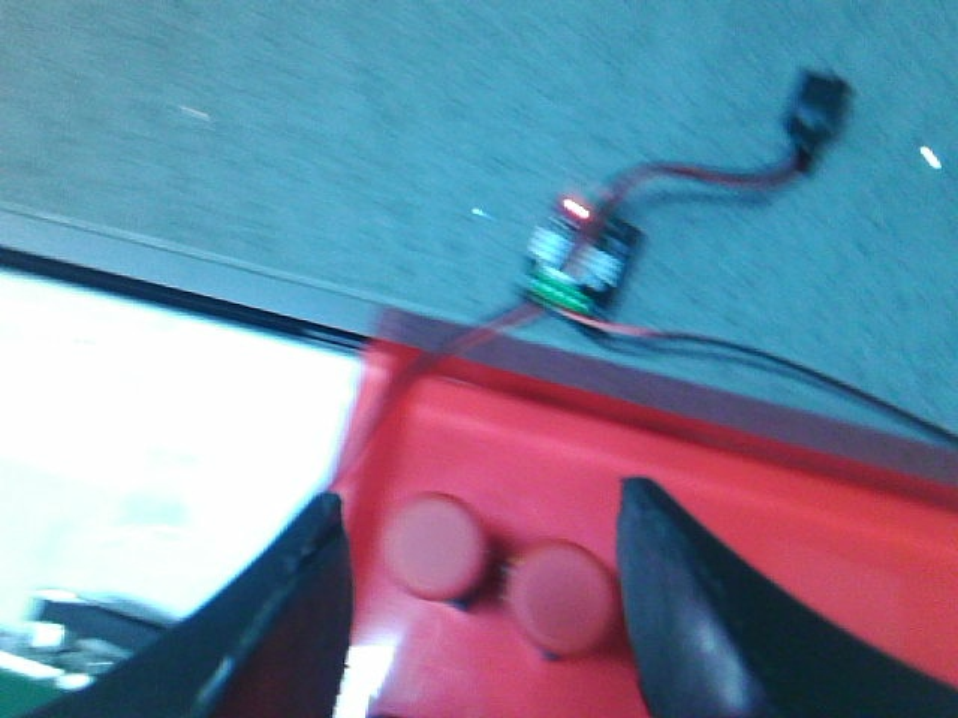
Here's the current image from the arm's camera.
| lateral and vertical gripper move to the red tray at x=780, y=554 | right by 135 millimetres, then down by 139 millimetres |
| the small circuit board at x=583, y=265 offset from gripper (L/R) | right by 36 millimetres |
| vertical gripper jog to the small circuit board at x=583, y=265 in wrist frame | up by 2 millimetres |
